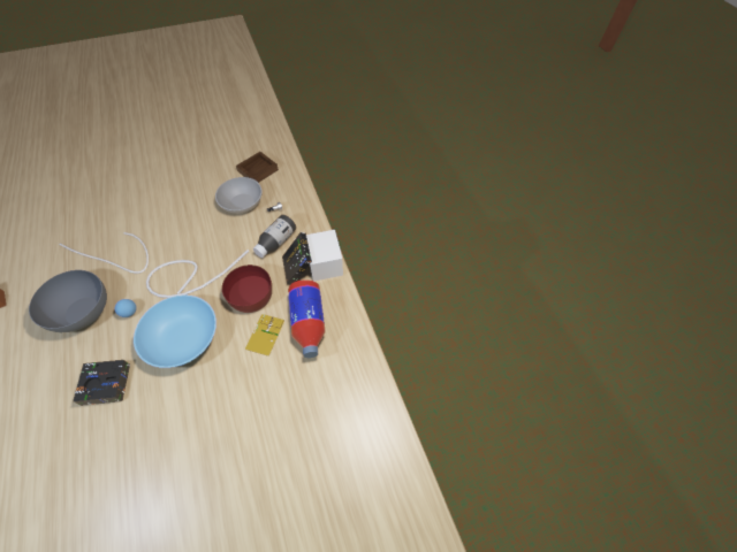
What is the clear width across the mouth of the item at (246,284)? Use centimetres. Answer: 10
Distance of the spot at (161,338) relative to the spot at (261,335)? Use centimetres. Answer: 20
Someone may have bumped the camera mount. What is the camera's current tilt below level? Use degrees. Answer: 57
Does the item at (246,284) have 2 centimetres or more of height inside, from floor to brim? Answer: Yes.
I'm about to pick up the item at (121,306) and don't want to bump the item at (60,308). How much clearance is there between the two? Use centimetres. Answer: 2
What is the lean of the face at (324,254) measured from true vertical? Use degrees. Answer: 89
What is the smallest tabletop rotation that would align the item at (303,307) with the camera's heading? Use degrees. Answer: 11
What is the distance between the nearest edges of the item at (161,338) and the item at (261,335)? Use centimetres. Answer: 7
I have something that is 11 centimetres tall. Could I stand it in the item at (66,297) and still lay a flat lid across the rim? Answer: No.
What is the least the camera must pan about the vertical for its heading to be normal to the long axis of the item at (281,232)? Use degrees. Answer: 57
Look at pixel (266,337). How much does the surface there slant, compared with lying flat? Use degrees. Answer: 0
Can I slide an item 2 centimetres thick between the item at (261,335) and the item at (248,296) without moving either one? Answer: No.
